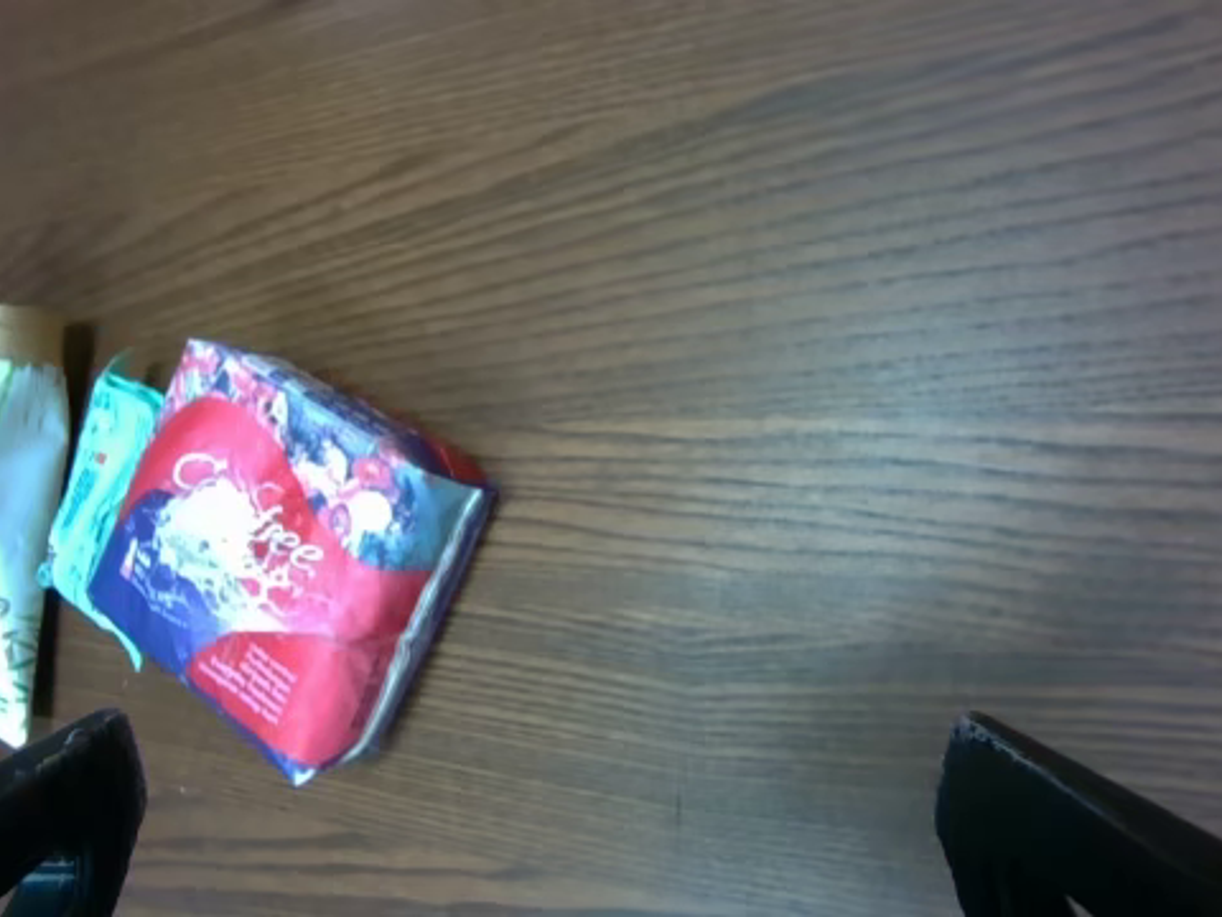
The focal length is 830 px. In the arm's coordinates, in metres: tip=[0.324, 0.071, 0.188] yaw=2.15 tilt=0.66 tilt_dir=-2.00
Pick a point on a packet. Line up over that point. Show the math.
Packet: pixel (301, 518)
Going straight down, the gripper lands at: (764, 621)
Gap right in the picture ≈ -0.147 m
Gap up in the picture ≈ 0.034 m
Picture right, in the arm's axes = (cos(yaw), sin(yaw)) = (cos(2.15), sin(2.15)) = (-0.547, 0.837)
Picture up, in the arm's axes = (-sin(yaw), cos(yaw)) = (-0.837, -0.547)
Move = gap right × picture right + gap up × picture up = -0.147 × (-0.547, 0.837) + 0.034 × (-0.837, -0.547) = (0.052, -0.142) m
New position = tip + move = (0.324, 0.071) + (0.052, -0.142) = (0.376, -0.071) m
Distance to move = √(0.052² + (-0.142)²) = 0.151 m
Lined up before moving (within 0.02 m)? 0.151 ≥ 0.02, so no
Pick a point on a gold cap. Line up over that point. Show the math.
Gold cap: pixel (14, 332)
Going straight down, the gripper lands at: (764, 621)
Gap right in the picture ≈ -0.333 m
Gap up in the picture ≈ 0.123 m
Picture right, in the arm's axes = (cos(yaw), sin(yaw)) = (cos(2.15), sin(2.15)) = (-0.547, 0.837)
Picture up, in the arm's axes = (-sin(yaw), cos(yaw)) = (-0.837, -0.547)
Move = gap right × picture right + gap up × picture up = -0.333 × (-0.547, 0.837) + 0.123 × (-0.837, -0.547) = (0.079, -0.346) m
New position = tip + move = (0.324, 0.071) + (0.079, -0.346) = (0.403, -0.275) m
Distance to move = √(0.079² + (-0.346)²) = 0.355 m
Lined up before moving (within 0.02 m)? 0.355 ≥ 0.02, so no
